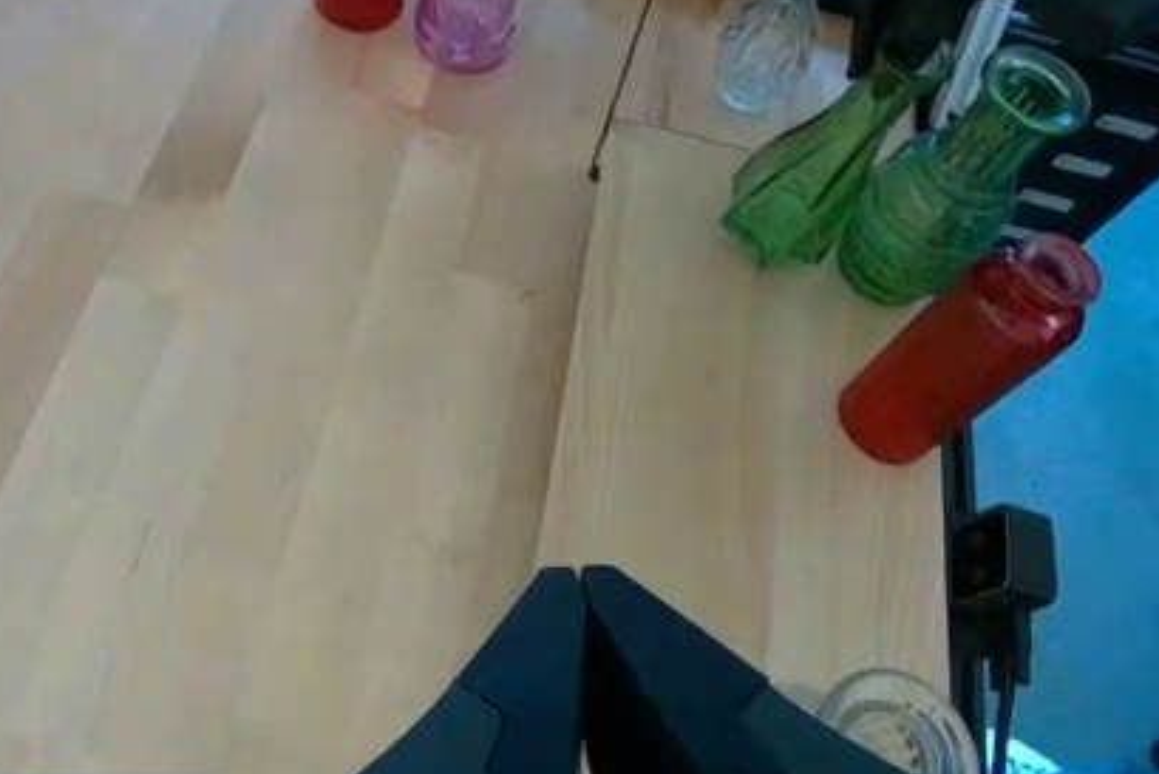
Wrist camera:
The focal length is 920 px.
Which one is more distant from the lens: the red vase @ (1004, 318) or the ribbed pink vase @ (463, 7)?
The ribbed pink vase.
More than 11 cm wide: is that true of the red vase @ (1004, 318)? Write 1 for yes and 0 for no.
0
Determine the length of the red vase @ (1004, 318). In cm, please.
13.3 cm.
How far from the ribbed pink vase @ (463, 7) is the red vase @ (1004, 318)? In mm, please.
370 mm.
